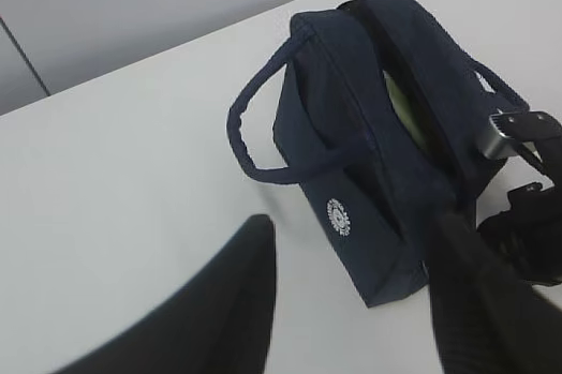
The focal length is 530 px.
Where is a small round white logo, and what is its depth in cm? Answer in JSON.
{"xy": [339, 220], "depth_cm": 43.9}
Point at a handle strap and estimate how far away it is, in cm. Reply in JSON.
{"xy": [335, 159], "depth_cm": 39.1}
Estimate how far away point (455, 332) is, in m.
0.098
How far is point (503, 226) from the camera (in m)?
0.413
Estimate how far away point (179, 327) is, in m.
0.076
